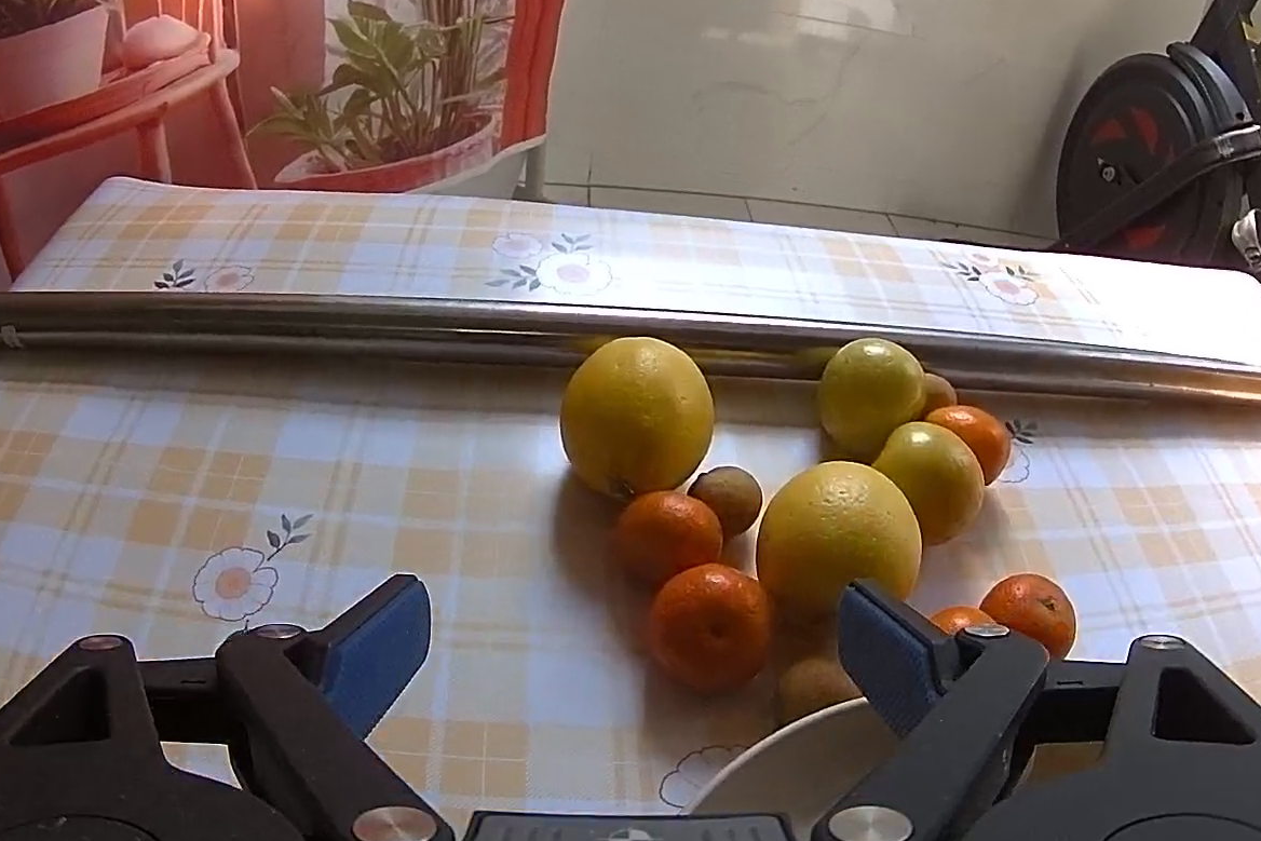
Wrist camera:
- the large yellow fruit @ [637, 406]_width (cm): 5.4
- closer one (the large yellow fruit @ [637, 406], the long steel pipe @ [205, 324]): large yellow fruit
